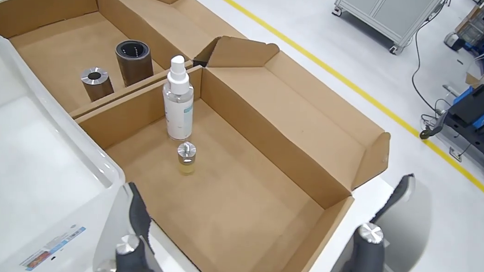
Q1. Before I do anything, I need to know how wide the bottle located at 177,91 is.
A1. I'd put it at 3.9 cm.

